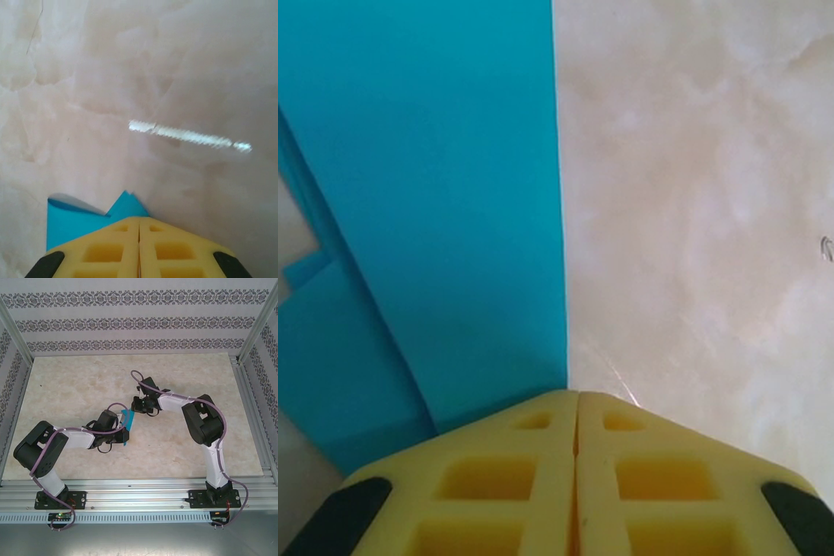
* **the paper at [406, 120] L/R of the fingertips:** left
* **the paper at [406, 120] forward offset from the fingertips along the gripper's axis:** 9 mm
